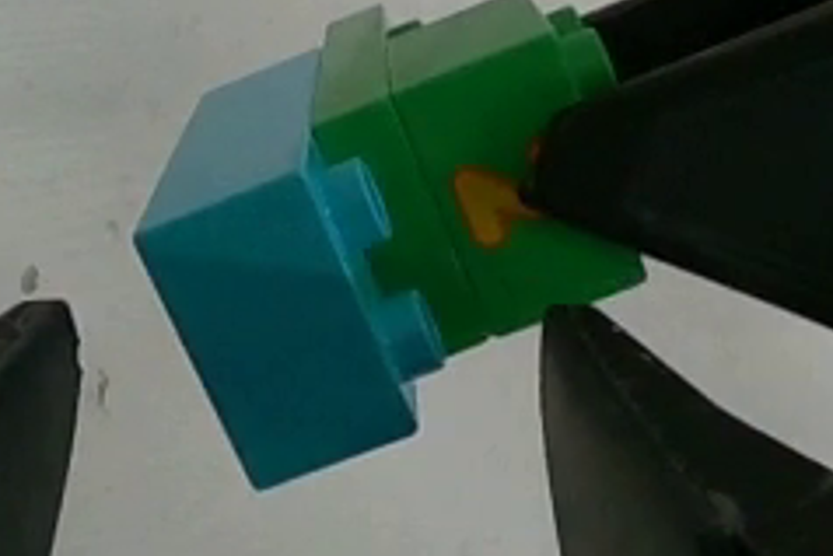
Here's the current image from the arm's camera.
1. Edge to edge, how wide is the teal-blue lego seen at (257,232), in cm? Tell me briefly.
Close to 2.5 cm.
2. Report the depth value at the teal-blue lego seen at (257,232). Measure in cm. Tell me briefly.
Roughly 13.9 cm.
